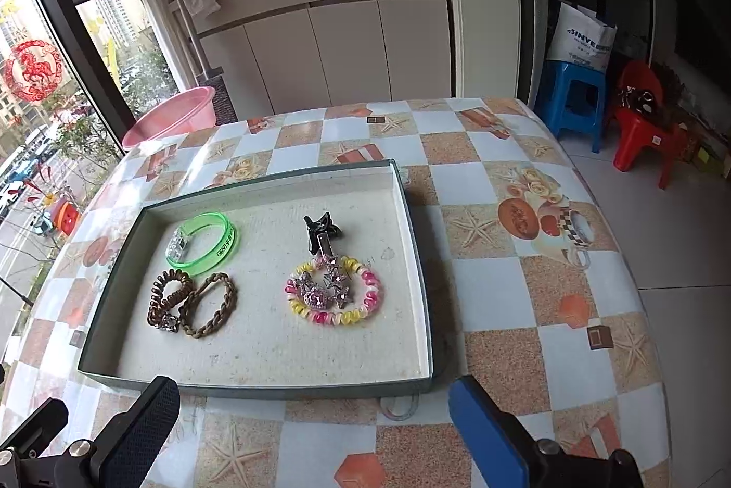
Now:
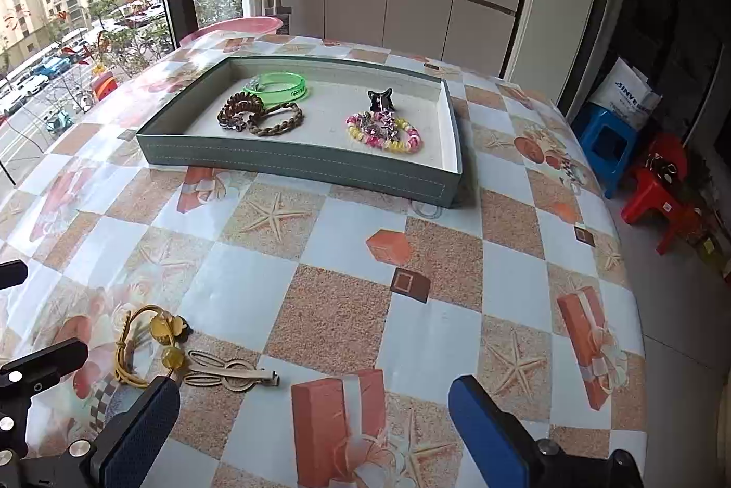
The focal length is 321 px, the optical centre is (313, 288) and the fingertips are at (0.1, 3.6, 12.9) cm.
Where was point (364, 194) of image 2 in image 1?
[324, 407]
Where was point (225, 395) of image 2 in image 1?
out of view
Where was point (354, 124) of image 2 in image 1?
[295, 295]
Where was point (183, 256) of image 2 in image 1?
out of view
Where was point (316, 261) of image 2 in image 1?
out of view
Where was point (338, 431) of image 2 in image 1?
out of view
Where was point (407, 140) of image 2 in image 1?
[363, 299]
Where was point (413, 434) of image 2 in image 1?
out of view
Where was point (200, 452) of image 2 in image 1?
out of view
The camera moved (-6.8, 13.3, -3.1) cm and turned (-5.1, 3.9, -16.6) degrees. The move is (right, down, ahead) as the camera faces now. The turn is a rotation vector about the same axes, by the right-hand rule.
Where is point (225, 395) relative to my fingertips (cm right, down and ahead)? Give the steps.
Same point in image 1: out of view, so can't triangulate
Depth ≈ 16.7 cm
Right of the camera ≈ -4.9 cm
Down from the camera ≈ 5.9 cm
From the fingertips = (right, down, depth) - fingertips = (-4.9, 5.9, 16.7) - (0.1, 3.6, 12.9) = (-5.0, 2.3, 3.8) cm
Is that point where the fingertips would close? no
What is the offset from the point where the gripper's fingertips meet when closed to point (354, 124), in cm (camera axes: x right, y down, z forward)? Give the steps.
Same point in image 1: (295, 295)
Lens distortion: too large to triangulate
Depth ≈ 27.7 cm
Right of the camera ≈ 4.0 cm
Down from the camera ≈ -15.7 cm
From the fingertips = (right, down, depth) - fingertips = (4.0, -15.7, 27.7) - (0.1, 3.6, 12.9) = (3.9, -19.3, 14.8) cm
Is that point where the fingertips would close? no
